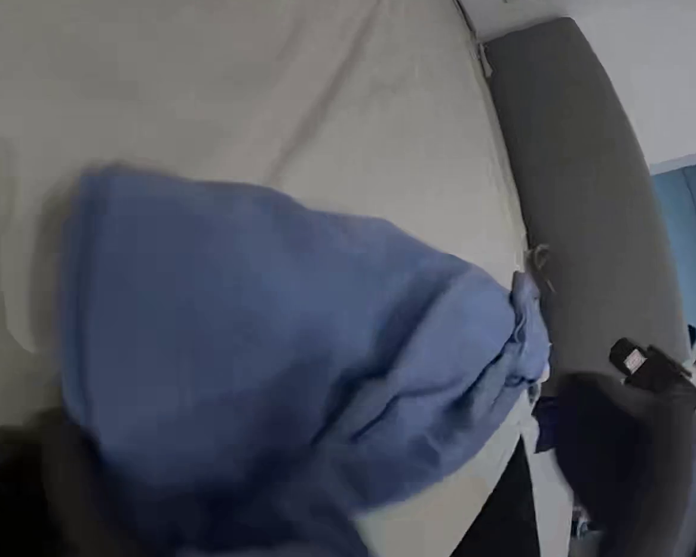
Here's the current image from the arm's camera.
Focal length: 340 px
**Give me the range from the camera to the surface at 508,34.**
113.0cm

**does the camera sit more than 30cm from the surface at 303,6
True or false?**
False

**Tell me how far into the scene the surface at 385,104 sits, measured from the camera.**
22.3cm

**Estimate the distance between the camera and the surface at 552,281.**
92.4cm

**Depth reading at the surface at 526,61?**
106.5cm

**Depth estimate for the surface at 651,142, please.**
87.3cm

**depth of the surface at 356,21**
20.3cm

